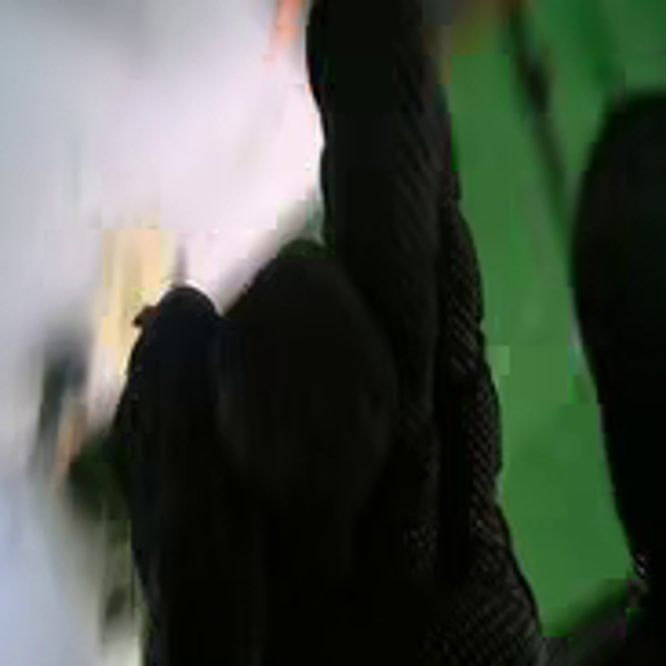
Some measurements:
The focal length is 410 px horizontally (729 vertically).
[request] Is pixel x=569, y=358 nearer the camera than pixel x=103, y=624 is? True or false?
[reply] true
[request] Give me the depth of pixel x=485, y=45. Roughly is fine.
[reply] 1.2 meters
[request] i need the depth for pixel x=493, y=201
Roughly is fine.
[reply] 1.3 meters
